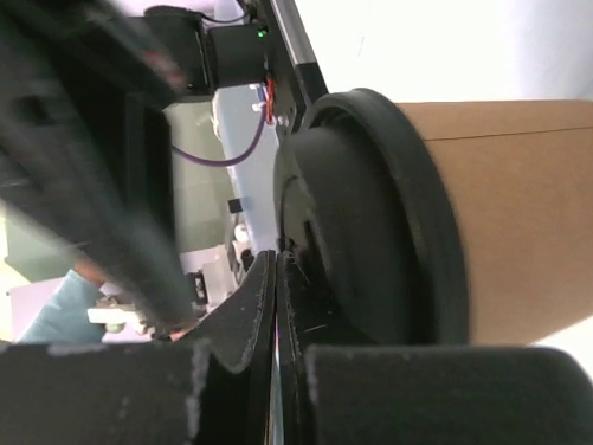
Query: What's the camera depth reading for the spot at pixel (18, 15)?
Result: 11.7 centimeters or so.
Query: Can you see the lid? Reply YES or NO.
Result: YES.
